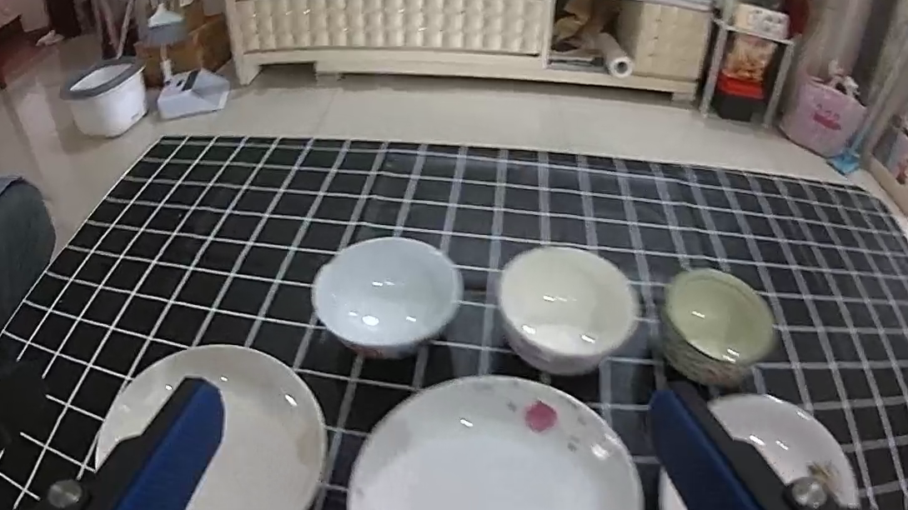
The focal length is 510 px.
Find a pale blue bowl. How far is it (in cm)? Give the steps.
Pixel: (388, 308)
Opposite edges: (312, 297), (462, 297)
Apparent size = 462 - 312 = 150 px
Physical size ~ 11.2 cm
Distance from the camera = focal length * physical size / apparent size = 510 * 11.2 / 150 = 38.1 cm
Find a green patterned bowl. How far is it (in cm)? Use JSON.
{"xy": [718, 325], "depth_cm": 39.0}
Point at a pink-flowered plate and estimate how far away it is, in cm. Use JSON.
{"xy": [497, 508], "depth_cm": 29.5}
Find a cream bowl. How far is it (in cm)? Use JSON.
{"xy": [568, 308], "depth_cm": 40.8}
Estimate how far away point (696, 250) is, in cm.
48.3
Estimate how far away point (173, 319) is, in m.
0.414
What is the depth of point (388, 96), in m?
1.616
